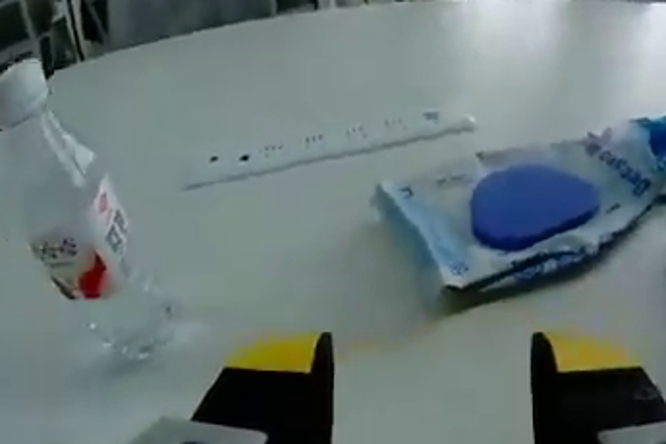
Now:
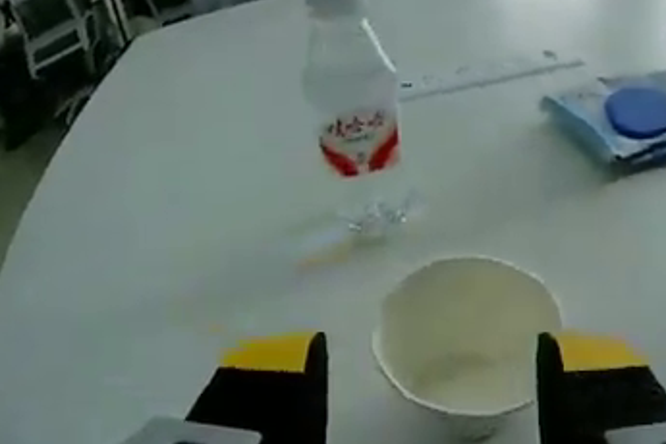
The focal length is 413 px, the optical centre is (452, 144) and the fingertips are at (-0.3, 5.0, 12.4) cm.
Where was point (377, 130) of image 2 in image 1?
[73, 258]
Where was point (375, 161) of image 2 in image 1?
[86, 289]
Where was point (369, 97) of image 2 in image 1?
[61, 218]
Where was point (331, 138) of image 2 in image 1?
[39, 258]
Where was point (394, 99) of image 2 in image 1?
[97, 216]
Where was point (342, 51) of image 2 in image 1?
[33, 163]
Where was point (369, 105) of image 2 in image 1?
[60, 228]
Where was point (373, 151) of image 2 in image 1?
[79, 279]
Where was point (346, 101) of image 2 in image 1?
[47, 222]
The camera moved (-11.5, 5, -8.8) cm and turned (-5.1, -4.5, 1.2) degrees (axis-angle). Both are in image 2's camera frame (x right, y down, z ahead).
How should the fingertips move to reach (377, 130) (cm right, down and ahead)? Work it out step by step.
Same point in image 1: (73, 258)
Lens distortion: too large to triangulate
Depth ≈ 24.2 cm
Right of the camera = (x − centre x) × depth / focal length = (377 − 452) × 24.2 / 413 = -4.4 cm
Down from the camera = (y − centre y) × depth / focal length = (130 − 144) × 24.2 / 413 = -0.8 cm
Offset = (right, down, depth) − fingertips = (-4.4, -0.8, 24.2) − (-0.3, 5.0, 12.4) = (-4.1, -5.8, 11.8) cm
Would the fingertips close on that exact spot? no
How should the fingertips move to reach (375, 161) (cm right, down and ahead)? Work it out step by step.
Same point in image 1: (86, 289)
Lens distortion: too large to triangulate
Depth ≈ 25.2 cm
Right of the camera = (x − centre x) × depth / focal length = (375 − 452) × 25.2 / 413 = -4.7 cm
Down from the camera = (y − centre y) × depth / focal length = (161 − 144) × 25.2 / 413 = 1.0 cm
Offset = (right, down, depth) − fingertips = (-4.7, 1.0, 25.2) − (-0.3, 5.0, 12.4) = (-4.4, -4.0, 12.8) cm
Would the fingertips close on that exact spot? no
